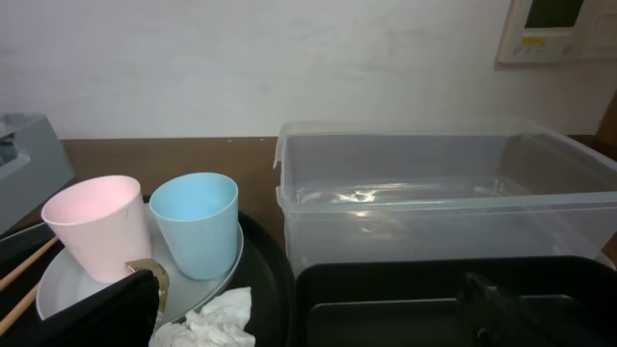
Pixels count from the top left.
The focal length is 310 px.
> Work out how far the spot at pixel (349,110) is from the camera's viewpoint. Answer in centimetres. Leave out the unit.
60.7
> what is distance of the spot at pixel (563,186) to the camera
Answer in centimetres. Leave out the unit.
35.2
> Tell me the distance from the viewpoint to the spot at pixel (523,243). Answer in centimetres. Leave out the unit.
27.9
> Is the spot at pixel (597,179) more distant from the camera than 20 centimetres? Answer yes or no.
Yes
